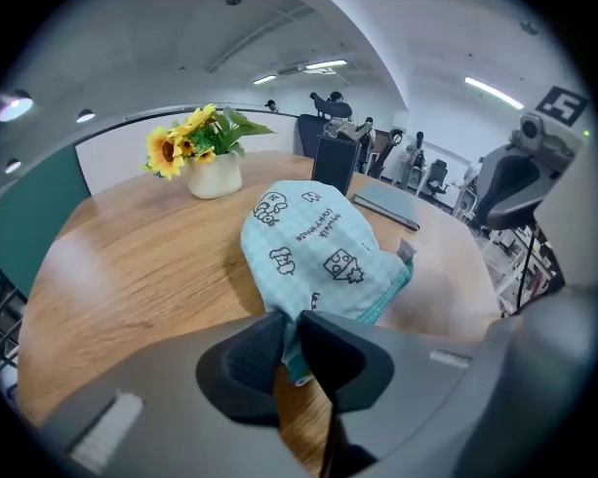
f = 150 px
Can you tell me which is farther away, the small white pot at [216, 175] or pixel [282, 193]?
=> small white pot at [216, 175]
Estimate the distance from the camera to pixel [217, 179]. (Unit: cm) Leave out the unit.
=> 23.0
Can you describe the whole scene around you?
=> You are at a wooden table in a bright indoor room with ceiling lights. On the table are yellow artificial-looking flowers in a white pot, a light blue cloth item with cartoon prints, a dark upright object and a grey notebook-like item. Behind the table are chairs and various equipment.
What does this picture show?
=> A gripper is holding a light blue patterned cloth item over a wooden table, with a pot of yellow flowers and a notebook nearby.
I want the one farther from the camera, pixel [329, 115] or pixel [197, 138].
=> pixel [329, 115]
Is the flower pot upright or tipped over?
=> Upright
